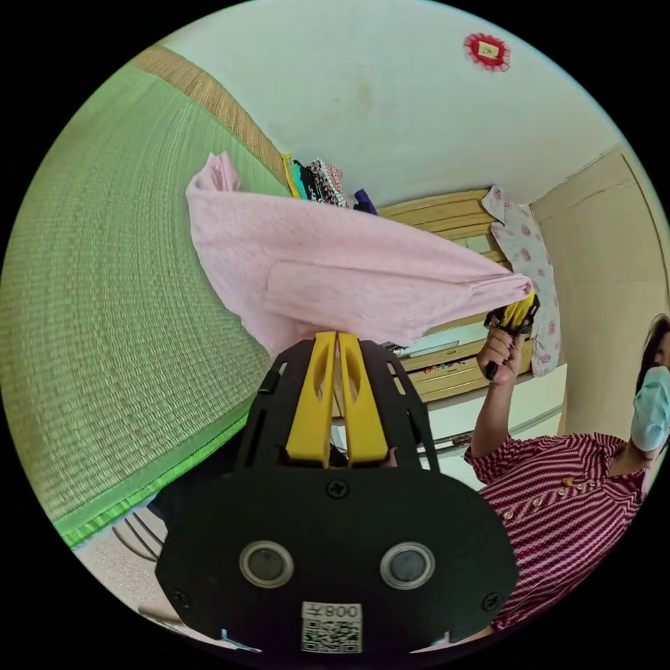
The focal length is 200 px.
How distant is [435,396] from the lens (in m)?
1.433

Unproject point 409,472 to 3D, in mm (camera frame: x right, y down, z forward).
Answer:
(22, 40, 49)

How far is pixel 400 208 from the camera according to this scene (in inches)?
49.64

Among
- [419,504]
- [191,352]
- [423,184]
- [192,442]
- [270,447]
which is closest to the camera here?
[419,504]

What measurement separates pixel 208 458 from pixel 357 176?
1.342 meters

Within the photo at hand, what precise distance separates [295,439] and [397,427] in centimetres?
3.9

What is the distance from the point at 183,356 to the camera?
165 mm

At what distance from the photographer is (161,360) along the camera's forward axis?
0.459 feet

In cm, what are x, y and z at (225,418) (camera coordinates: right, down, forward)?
(-12.2, 8.3, 18.3)

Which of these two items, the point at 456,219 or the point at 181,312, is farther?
the point at 456,219

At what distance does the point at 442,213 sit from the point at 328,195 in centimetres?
107.9

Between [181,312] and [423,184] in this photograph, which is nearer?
[181,312]

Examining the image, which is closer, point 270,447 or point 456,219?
point 270,447

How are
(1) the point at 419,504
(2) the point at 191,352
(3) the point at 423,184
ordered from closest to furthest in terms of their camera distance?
(1) the point at 419,504
(2) the point at 191,352
(3) the point at 423,184

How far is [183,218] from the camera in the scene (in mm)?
188

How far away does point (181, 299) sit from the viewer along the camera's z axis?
180 mm

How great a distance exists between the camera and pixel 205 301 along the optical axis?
21.5 cm

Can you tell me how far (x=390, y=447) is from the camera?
6.3 centimetres

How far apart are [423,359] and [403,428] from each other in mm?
1428

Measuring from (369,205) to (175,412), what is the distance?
124.5cm

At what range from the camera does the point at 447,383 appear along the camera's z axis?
137.9 centimetres

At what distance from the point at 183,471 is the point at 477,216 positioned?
1.930 m

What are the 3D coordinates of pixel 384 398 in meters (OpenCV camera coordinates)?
(0.020, 0.024, 0.080)
